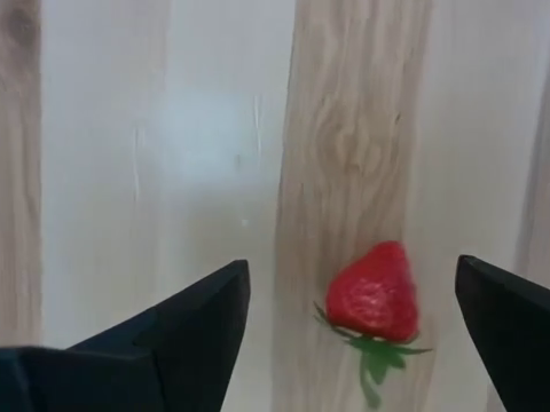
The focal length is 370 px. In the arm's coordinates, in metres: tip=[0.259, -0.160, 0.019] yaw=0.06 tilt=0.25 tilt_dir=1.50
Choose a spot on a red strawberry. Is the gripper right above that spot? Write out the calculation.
Red strawberry: pixel (372, 291)
Where the gripper would land: (342, 255)
Gap right in the image ~ 0.009 m
Gap up in the image ~ -0.009 m
Image right, in the arm's axes = (cos(yaw), sin(yaw)) = (cos(0.06), sin(0.06)) = (0.998, 0.060)
Image up, in the arm's axes = (-sin(yaw), cos(yaw)) = (-0.060, 0.998)
Move = gap right * image right + gap up * image up = 0.009 * (0.998, 0.060) + (-0.009) * (-0.060, 0.998) = (0.010, -0.008) m
New position = tip + move = (0.259, -0.160) + (0.010, -0.008) = (0.269, -0.168) m
Length of the move = sqrt(0.010**2 + (-0.008)**2) = 0.013 m
Lined up (within 0.02 m)? 0.013 < 0.02, so yes
